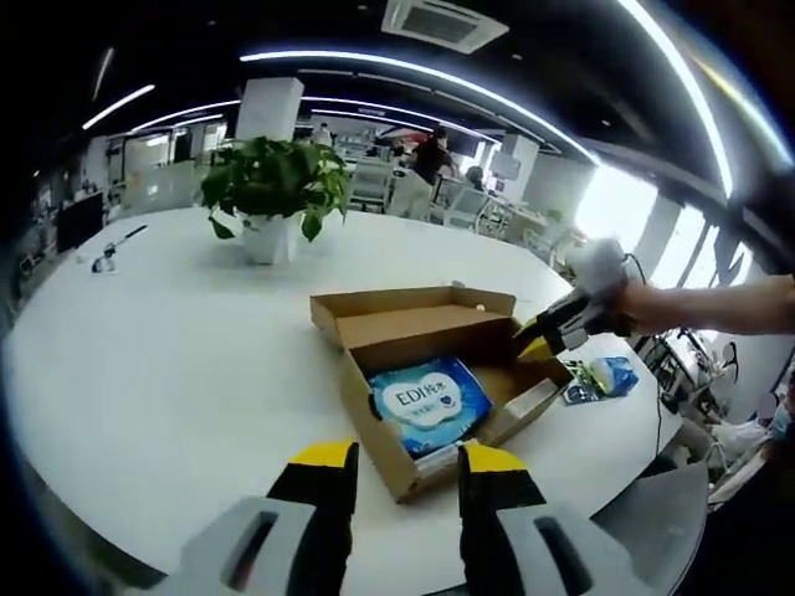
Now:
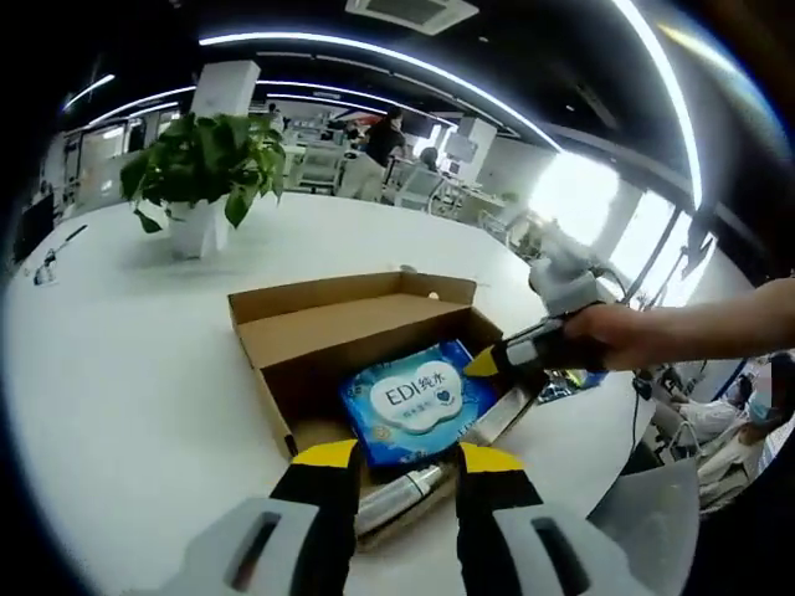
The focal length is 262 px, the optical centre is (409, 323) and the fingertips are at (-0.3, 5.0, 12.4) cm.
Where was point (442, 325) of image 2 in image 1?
[486, 332]
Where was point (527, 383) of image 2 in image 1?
[555, 379]
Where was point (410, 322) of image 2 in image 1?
[461, 325]
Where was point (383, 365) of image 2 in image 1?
[437, 361]
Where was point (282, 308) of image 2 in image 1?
[355, 310]
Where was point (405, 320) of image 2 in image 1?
[457, 324]
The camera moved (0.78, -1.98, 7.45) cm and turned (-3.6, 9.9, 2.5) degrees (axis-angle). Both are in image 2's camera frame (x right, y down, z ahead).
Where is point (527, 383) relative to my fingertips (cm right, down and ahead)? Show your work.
In image 1: (555, 379)
Lens distortion: too large to triangulate
Depth ≈ 29.8 cm
Right of the camera ≈ 14.8 cm
Down from the camera ≈ 7.5 cm
Offset = (right, down, depth) - fingertips = (14.8, 7.5, 29.8) - (-0.3, 5.0, 12.4) = (15.1, 2.5, 17.4) cm
Between the fingers? no
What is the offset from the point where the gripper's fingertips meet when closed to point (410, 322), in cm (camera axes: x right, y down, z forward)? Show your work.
In image 1: (461, 325)
Lens distortion: too large to triangulate
Depth ≈ 29.3 cm
Right of the camera = (x - centre x) × depth / focal length = (410 - 409) × 29.3 / 262 = 0.1 cm
Down from the camera = (y - centre y) × depth / focal length = (322 - 323) × 29.3 / 262 = -0.1 cm
Offset = (right, down, depth) - fingertips = (0.1, -0.1, 29.3) - (-0.3, 5.0, 12.4) = (0.4, -5.1, 16.9) cm
Between the fingers? no
